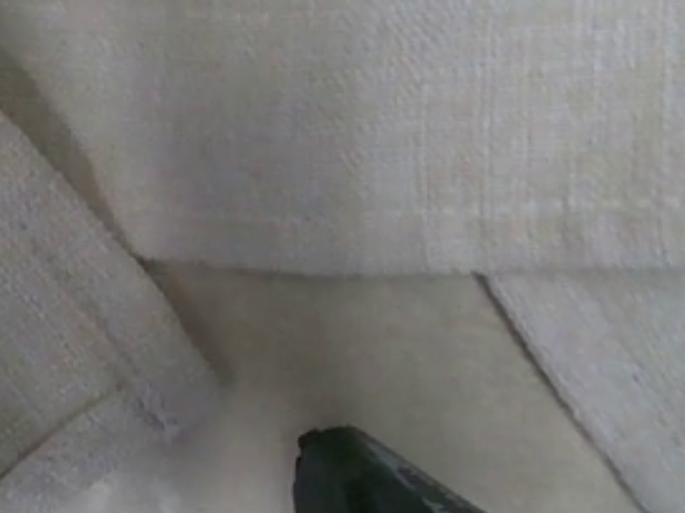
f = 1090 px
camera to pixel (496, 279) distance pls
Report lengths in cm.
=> 14.8 centimeters
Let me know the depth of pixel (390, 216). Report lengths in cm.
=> 14.7 centimeters
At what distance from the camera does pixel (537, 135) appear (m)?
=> 0.144 meters
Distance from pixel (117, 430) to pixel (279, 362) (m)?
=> 0.024 meters
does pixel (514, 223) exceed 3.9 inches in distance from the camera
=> Yes
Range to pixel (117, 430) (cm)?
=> 14.9 centimeters
